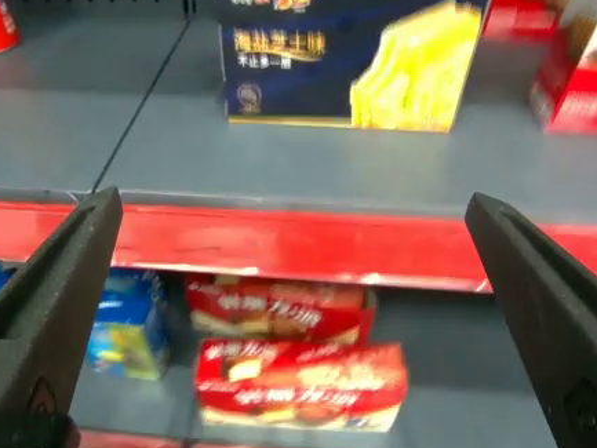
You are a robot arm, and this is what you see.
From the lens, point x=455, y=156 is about 29.6 cm away.
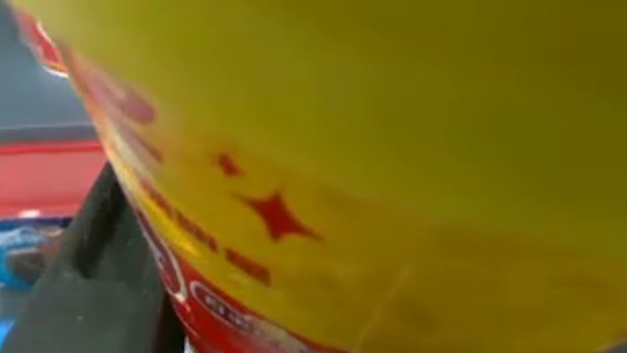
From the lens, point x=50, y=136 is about 33.6 cm away.
